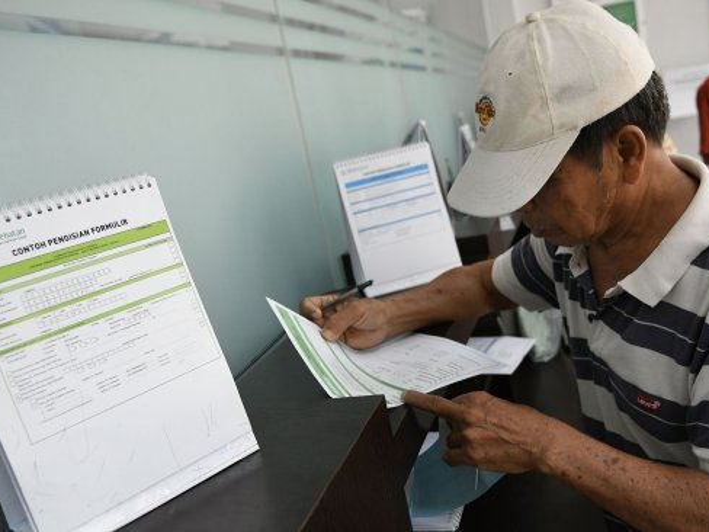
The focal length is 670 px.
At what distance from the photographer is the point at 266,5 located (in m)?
1.48

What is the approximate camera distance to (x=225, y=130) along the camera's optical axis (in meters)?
1.27

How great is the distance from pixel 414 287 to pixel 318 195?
43 centimetres

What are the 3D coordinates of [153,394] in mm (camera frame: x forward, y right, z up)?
(631, -188, -120)

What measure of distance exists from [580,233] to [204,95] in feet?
2.29

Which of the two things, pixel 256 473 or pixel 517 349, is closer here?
pixel 256 473

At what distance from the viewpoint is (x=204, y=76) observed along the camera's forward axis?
1.21 meters

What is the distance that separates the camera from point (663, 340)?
922 millimetres

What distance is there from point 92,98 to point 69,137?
0.08m

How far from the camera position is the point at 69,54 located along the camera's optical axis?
89cm

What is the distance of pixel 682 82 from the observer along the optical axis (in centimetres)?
538

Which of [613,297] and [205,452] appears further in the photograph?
[613,297]

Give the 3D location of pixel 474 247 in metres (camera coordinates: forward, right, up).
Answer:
(1.73, 0.31, 0.05)

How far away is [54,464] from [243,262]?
72 cm

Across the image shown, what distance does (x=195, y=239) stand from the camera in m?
1.11

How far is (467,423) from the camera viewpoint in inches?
35.4

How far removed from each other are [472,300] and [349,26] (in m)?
1.09

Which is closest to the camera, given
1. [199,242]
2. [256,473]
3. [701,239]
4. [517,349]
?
[256,473]

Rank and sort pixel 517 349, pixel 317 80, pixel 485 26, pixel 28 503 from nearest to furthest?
pixel 28 503
pixel 517 349
pixel 317 80
pixel 485 26

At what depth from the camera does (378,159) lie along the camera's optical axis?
1.51 meters

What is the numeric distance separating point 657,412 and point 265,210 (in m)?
0.82

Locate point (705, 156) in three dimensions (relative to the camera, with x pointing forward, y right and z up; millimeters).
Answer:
(2825, 1497, 468)

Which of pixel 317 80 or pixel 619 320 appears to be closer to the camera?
pixel 619 320
